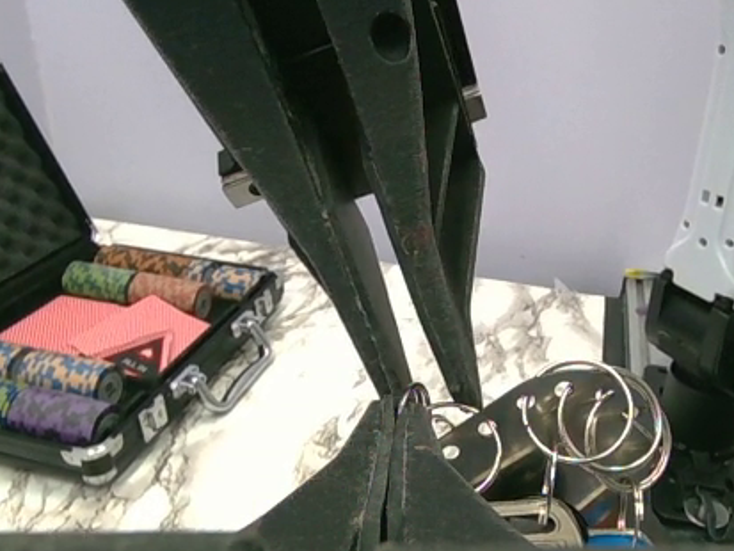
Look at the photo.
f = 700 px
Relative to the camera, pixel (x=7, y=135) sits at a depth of 710 millimeters.
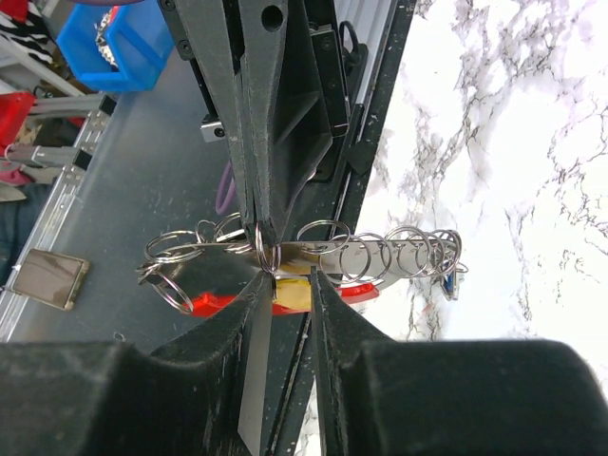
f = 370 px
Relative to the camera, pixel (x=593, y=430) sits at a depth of 29 millimeters.
